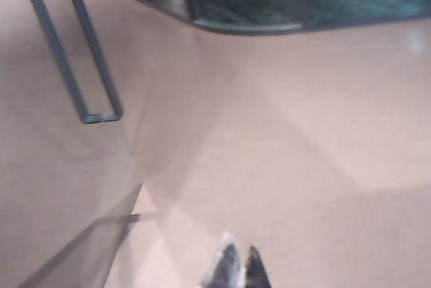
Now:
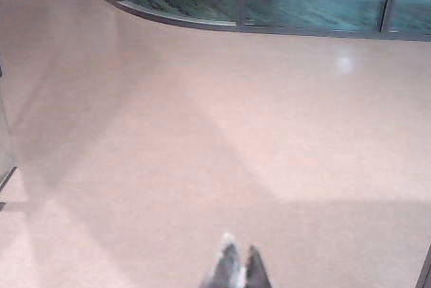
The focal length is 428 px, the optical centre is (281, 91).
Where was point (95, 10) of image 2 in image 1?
[175, 32]
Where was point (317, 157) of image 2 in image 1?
[395, 146]
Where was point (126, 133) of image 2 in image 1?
[222, 143]
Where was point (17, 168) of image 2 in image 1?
[143, 183]
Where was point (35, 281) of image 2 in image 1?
[175, 276]
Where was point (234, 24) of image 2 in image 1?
[300, 24]
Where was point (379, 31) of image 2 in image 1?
out of view
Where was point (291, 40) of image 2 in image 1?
[356, 31]
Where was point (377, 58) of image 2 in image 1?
out of view
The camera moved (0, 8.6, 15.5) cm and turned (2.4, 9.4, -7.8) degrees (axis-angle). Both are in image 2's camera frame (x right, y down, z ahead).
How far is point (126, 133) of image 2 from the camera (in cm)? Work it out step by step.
Match in image 1: (222, 143)
Lens distortion: small
Without the rotation = (222, 143) rotated by (-2.4, -9.4, 7.8) degrees = (140, 150)
Parallax in y = 150 - 133 = 17 px
Pixels from centre = 150 - 91 = 59 px
Depth = (focal length * move down - pixels from centre * move ahead) / parallax = (428 * 8.6 - 59 * 15.5) / 17 = (3680.8 - 914.5) / 17 = 2766.3 / 17 = 162.7 cm
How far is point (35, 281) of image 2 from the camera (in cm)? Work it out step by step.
Match in image 1: (175, 276)
Lens distortion: small
Without the rotation = (175, 276) rotated by (-2.4, -9.4, 7.8) degrees = (66, 288)
Parallax in x = 66 - 35 = 31 px
Pixels from centre = 66 - 281 = -215 px
Depth = (focal length * move right - pixels from centre * move ahead) / parallax = (428 * 0 - (-215) * 15.5) / 31 = (0 - (-3332.5)) / 31 = 3332.5 / 31 = 107.5 cm
